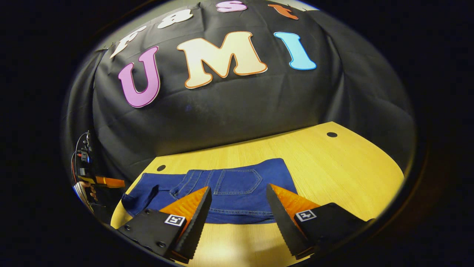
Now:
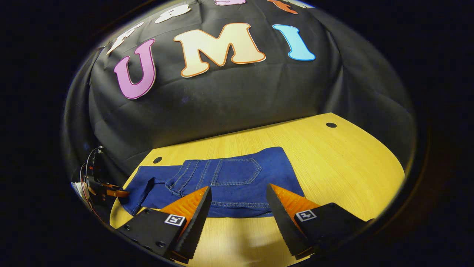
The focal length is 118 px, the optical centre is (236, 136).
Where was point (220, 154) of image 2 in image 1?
[223, 164]
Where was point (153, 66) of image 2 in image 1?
[157, 76]
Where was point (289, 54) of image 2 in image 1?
[291, 63]
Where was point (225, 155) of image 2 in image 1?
[228, 166]
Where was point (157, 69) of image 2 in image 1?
[161, 79]
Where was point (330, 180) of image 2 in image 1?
[328, 189]
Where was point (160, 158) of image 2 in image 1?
[164, 166]
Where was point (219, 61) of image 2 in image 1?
[221, 72]
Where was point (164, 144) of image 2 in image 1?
[167, 153]
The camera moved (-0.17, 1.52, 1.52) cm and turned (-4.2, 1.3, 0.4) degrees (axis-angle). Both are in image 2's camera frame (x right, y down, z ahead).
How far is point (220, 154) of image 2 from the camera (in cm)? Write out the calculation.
In image 1: (223, 164)
Lens distortion: small
Without the rotation = (223, 164) rotated by (4.2, -1.3, -0.4) degrees = (221, 155)
Shift in x = 221 − 220 = 1 px, too small to triangulate
Estimated depth ≈ 44.2 cm
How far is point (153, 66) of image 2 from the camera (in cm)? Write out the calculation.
In image 1: (157, 76)
Lens distortion: too large to triangulate
Estimated depth ≈ 33.0 cm
